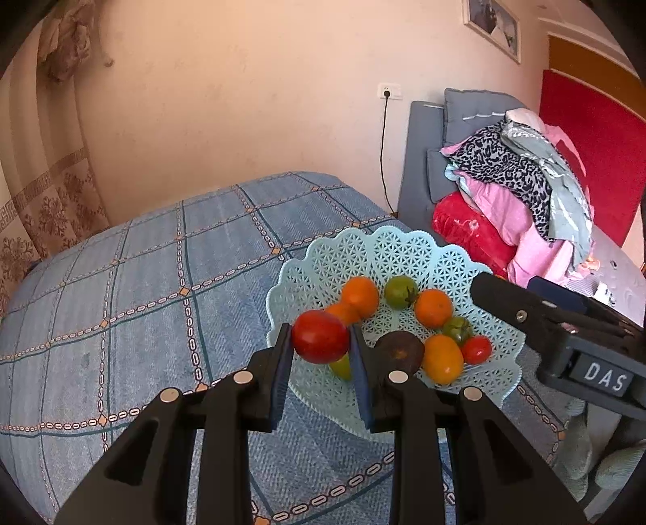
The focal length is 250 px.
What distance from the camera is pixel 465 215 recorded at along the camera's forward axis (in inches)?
45.56

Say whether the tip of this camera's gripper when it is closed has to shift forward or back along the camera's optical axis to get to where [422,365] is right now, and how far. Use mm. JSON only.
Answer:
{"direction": "forward", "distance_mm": 45}

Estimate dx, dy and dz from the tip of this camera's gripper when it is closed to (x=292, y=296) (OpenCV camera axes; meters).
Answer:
(-0.023, -0.009, 0.078)

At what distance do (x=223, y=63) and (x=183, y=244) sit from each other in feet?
2.95

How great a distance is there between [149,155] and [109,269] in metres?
0.80

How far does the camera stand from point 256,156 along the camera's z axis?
103.6 centimetres

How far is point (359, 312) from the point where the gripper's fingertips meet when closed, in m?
0.09

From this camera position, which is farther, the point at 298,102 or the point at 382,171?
the point at 382,171

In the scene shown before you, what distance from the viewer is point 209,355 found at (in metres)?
0.21

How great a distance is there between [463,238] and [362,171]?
68.1cm

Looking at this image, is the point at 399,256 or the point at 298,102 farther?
the point at 298,102

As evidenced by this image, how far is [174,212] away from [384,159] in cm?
127.4

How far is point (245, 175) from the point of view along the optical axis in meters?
1.07

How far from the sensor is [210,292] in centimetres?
26.5

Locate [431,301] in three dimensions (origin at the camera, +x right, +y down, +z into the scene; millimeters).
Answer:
(100, 32, 209)

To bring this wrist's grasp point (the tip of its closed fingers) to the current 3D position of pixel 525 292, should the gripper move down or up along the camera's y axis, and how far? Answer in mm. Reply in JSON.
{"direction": "up", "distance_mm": 23}

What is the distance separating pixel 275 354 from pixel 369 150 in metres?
1.40

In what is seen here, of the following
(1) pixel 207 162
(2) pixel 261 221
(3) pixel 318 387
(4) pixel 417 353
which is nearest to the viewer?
(3) pixel 318 387

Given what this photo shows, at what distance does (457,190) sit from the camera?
1225mm

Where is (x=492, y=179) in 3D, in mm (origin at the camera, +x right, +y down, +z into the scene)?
(861, -434, 967)

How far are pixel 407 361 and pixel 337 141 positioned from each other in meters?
1.23

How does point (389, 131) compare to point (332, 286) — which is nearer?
point (332, 286)

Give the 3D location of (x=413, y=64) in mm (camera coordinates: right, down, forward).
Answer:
(536, -1170, 1004)

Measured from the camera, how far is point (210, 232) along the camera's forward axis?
0.35m

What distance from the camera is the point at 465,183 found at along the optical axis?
1.12 meters

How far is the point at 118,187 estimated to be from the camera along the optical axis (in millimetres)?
788

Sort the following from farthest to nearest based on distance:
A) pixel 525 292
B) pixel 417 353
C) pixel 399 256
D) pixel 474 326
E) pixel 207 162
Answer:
pixel 207 162 → pixel 399 256 → pixel 474 326 → pixel 417 353 → pixel 525 292
